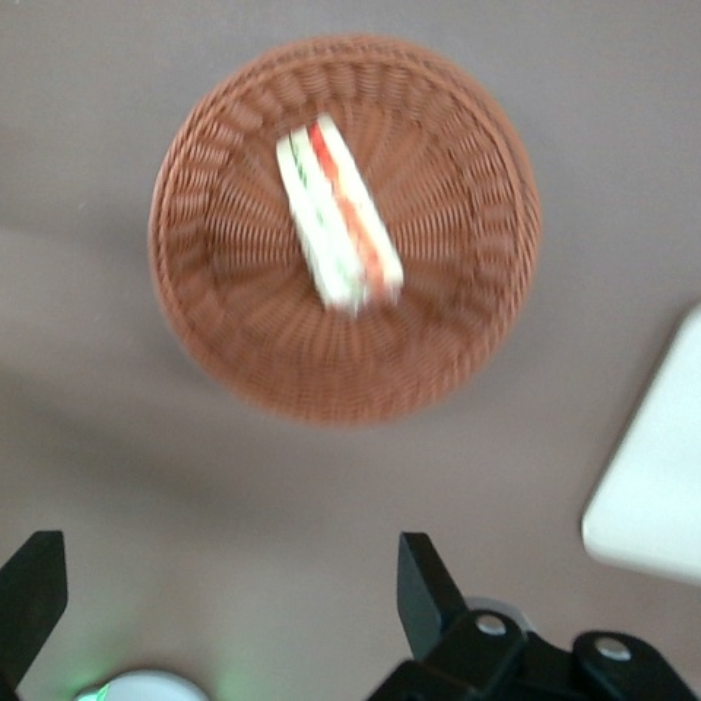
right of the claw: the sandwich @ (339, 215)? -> yes
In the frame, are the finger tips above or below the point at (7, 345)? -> below
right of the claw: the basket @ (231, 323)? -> no
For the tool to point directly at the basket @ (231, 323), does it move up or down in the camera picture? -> up
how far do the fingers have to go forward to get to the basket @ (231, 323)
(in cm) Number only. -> 33.8
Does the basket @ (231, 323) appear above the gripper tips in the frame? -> yes
